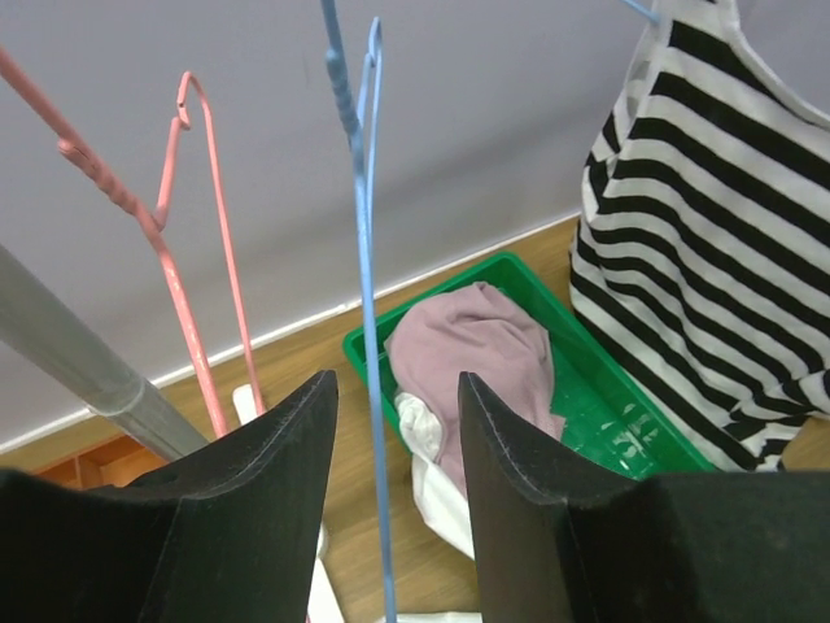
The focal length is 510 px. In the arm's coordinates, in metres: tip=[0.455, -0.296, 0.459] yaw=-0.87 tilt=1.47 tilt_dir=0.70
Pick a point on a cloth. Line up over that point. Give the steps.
Cloth: at (702, 253)
Where the gripper would land: (420, 578)
Offset right in the picture ≈ 0.268 m
Offset up in the picture ≈ 0.245 m
Picture right, in the arm's axes = (cos(yaw), sin(yaw)) = (cos(-0.87), sin(-0.87)) = (0.645, -0.764)
Picture up, in the arm's axes = (-sin(yaw), cos(yaw)) = (0.764, 0.645)
Move = offset right × picture right + offset up × picture up = 0.268 × (0.645, -0.764) + 0.245 × (0.764, 0.645) = (0.360, -0.047) m
Goal = tip + move = (0.455, -0.296) + (0.360, -0.047) = (0.815, -0.343) m
Distance to move = √(0.360² + (-0.047)²) = 0.363 m
Lined up to begin with (within 0.02 m)? 0.363 ≥ 0.02, so no
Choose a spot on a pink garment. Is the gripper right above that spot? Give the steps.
Pink garment: at (468, 330)
Where the gripper would land: (420, 578)
Offset right in the picture ≈ 0.059 m
Offset up in the picture ≈ 0.253 m
Picture right, in the arm's axes = (cos(yaw), sin(yaw)) = (cos(-0.87), sin(-0.87)) = (0.645, -0.764)
Picture up, in the arm's axes = (-sin(yaw), cos(yaw)) = (0.764, 0.645)
Move = offset right × picture right + offset up × picture up = 0.059 × (0.645, -0.764) + 0.253 × (0.764, 0.645) = (0.231, 0.118) m
Goal = tip + move = (0.455, -0.296) + (0.231, 0.118) = (0.686, -0.178) m
Distance to move = √(0.231² + 0.118²) = 0.259 m
Lined up (within 0.02 m)? 0.259 ≥ 0.02, so no
